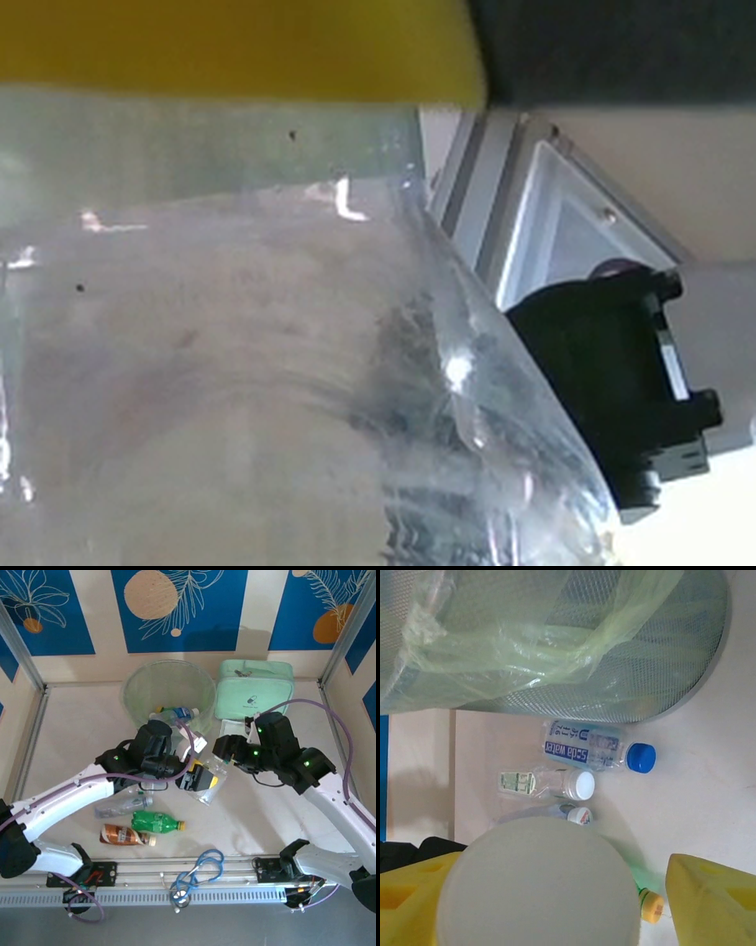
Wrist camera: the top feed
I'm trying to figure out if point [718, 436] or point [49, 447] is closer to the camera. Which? point [49, 447]
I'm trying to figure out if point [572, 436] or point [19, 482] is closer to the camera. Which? point [19, 482]
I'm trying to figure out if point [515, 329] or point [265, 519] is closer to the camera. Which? point [265, 519]
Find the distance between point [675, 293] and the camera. about 14.7 inches
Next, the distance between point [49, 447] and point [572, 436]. about 12.1 inches
